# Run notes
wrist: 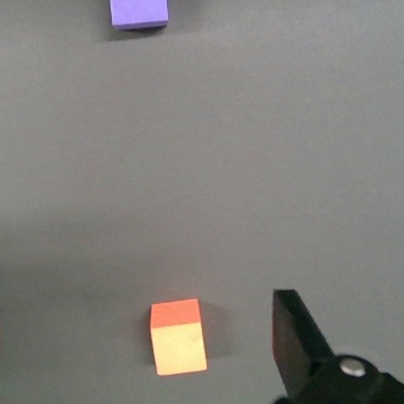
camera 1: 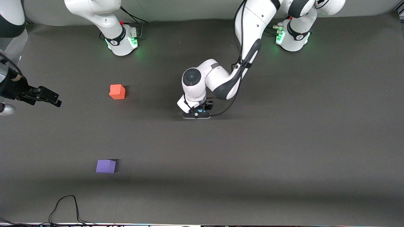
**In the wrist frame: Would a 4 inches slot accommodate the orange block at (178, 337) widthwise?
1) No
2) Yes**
2)

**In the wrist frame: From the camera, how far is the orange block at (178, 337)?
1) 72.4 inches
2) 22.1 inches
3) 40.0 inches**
2)

